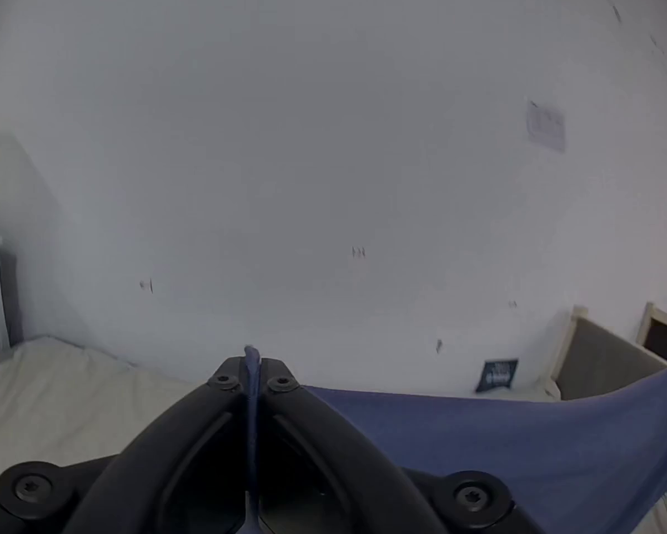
What is the depth value of pixel 365,277?
A: 61 centimeters B: 95 centimeters C: 40 centimeters D: 26 centimeters
=> B
What's the camera depth reading for pixel 210,29?
A: 71 centimeters B: 34 centimeters C: 145 centimeters
=> A
Could you figure out which of pixel 497,248 and pixel 198,148 is farther away?
A: pixel 497,248 B: pixel 198,148
=> A
What's the depth to pixel 283,265?
A: 91 centimeters B: 51 centimeters
=> A
Has pixel 374,310 got more than 49 centimeters of space between it and the camera?
A: No B: Yes
=> B
